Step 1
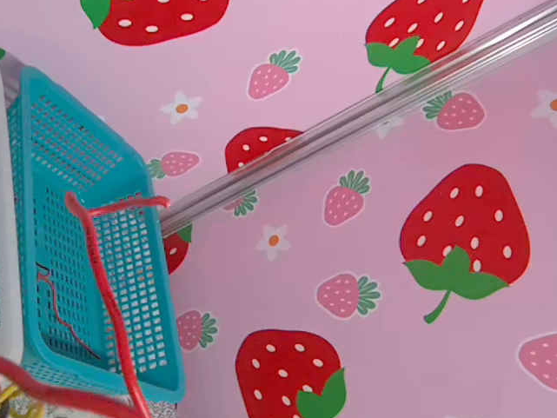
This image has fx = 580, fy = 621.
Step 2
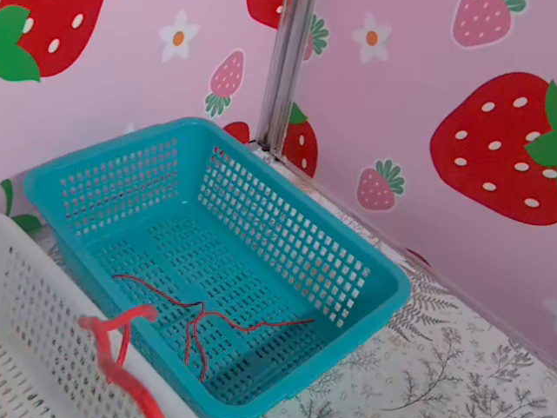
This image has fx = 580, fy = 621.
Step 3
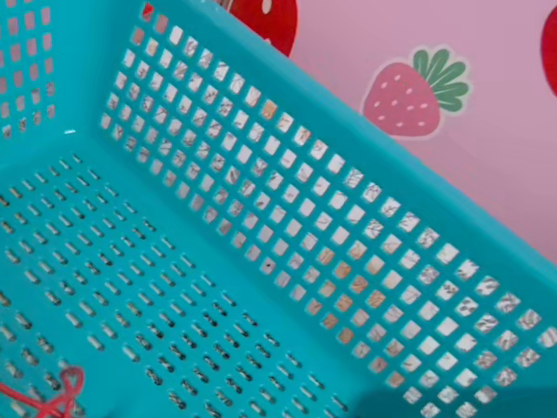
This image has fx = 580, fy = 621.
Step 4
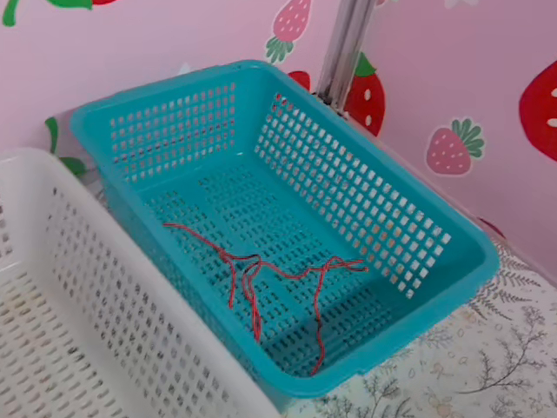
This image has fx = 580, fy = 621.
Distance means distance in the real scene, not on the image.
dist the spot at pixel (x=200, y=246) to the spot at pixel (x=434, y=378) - 9.9 inches.
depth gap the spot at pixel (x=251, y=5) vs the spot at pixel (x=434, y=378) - 5.9 inches.
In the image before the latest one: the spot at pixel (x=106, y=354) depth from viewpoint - 10.4 inches.
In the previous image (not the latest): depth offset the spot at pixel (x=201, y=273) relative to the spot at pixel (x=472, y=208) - 1.9 inches.
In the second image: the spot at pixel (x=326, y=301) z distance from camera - 26.2 inches.
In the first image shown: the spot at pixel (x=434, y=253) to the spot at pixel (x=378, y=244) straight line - 3.2 inches.
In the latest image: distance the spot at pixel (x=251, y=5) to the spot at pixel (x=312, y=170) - 8.2 inches.
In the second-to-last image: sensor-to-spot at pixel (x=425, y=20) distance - 18.2 inches.
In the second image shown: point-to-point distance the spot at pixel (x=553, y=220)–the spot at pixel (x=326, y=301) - 10.9 inches.
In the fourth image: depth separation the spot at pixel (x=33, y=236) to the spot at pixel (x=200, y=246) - 3.2 inches.
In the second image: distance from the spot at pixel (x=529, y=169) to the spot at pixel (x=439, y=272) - 7.7 inches.
